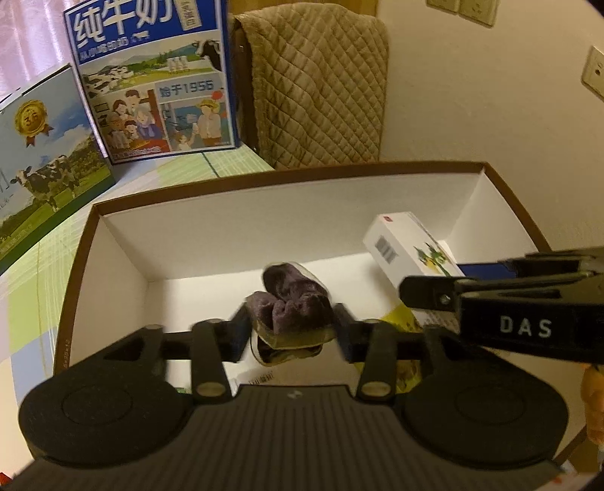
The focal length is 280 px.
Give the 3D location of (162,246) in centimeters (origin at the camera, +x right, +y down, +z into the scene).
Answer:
(-11.4, 0.5, 22.5)

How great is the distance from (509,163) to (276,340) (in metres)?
0.660

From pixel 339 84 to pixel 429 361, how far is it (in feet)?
2.046

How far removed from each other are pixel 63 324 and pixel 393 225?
21.8cm

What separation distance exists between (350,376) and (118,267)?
21.5 cm

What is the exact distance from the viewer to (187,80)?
1.001 ft

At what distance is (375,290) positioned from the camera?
0.265m

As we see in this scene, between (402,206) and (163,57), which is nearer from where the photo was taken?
(402,206)

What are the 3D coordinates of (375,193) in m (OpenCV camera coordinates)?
(0.065, -0.038, 0.221)

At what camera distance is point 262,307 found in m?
0.125

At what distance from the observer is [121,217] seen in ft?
0.617

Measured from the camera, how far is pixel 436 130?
2.012ft

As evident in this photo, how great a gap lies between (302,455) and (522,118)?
0.672m

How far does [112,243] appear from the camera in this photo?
19.7cm

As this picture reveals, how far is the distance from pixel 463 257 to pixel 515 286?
0.713ft

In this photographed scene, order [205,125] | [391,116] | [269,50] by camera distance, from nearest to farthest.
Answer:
1. [205,125]
2. [269,50]
3. [391,116]

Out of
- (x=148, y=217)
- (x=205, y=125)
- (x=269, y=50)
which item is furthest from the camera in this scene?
(x=269, y=50)

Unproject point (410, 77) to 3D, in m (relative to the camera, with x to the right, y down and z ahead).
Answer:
(0.292, -0.412, 0.585)

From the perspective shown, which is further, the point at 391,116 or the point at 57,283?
the point at 391,116

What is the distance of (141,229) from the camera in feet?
0.667

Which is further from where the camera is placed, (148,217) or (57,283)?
(57,283)

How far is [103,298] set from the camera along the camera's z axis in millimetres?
170

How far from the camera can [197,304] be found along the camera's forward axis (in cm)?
25.3
